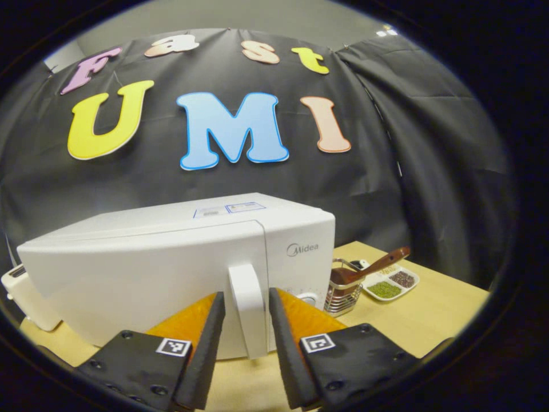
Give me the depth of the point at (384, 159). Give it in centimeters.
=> 77.5
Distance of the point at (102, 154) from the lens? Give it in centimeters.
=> 34.8
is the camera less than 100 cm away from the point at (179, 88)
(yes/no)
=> Yes
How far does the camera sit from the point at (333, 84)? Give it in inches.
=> 28.8
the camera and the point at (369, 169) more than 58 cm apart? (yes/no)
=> Yes
